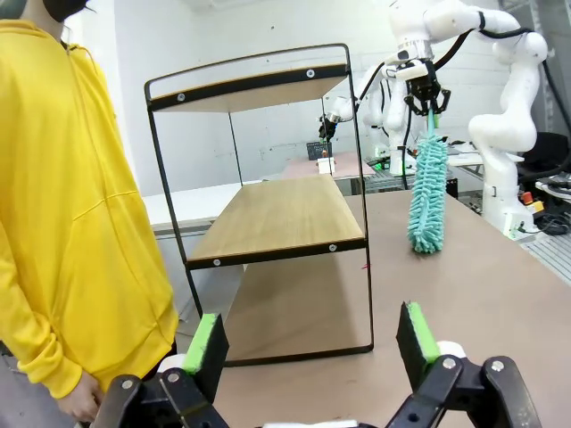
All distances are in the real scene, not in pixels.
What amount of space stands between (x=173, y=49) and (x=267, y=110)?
1.275 metres

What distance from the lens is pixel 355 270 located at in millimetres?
608

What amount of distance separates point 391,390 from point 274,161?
3.381 meters

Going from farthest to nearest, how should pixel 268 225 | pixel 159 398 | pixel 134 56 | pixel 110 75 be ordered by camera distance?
pixel 134 56
pixel 110 75
pixel 268 225
pixel 159 398

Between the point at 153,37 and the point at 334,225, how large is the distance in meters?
2.454

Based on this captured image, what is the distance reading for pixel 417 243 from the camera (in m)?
0.617

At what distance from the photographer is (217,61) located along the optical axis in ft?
10.360

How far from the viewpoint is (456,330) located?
1.273ft

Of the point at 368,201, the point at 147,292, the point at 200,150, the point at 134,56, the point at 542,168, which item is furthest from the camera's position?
the point at 200,150

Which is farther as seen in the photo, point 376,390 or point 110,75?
point 110,75

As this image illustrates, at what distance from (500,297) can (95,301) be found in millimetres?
642

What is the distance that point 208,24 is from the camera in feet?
9.846

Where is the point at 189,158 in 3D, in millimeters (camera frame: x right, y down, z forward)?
(-887, -623, 2637)

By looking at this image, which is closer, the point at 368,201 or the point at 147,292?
the point at 147,292

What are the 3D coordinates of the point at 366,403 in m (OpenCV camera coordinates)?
(0.080, 0.189, 0.311)

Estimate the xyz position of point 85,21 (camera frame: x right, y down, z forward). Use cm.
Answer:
(-127.0, -127.9, 137.8)

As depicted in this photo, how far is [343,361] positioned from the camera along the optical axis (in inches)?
15.00

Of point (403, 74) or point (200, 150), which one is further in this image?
point (200, 150)

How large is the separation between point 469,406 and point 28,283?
48.9 cm

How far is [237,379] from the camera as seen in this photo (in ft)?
1.237

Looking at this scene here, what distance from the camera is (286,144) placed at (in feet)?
11.456

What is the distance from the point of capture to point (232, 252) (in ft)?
1.132

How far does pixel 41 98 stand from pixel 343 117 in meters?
1.843
